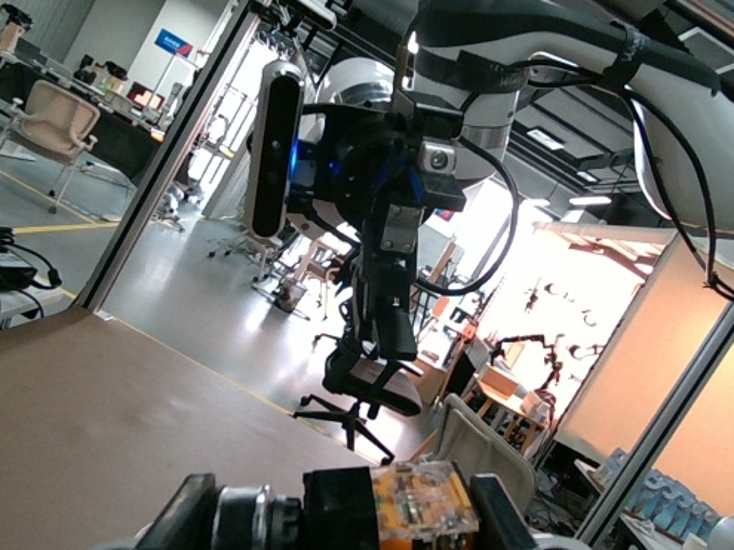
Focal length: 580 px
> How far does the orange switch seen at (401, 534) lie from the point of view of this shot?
Roughly 123 mm from the viewpoint.
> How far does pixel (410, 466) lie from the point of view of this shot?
Roughly 147 mm from the viewpoint.
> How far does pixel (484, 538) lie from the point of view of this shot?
Roughly 123 mm from the viewpoint.
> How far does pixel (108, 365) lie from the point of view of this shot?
Roughly 1037 mm from the viewpoint.
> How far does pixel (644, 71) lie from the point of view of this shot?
Roughly 420 mm from the viewpoint.
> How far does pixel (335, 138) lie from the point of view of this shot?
Roughly 382 mm from the viewpoint.
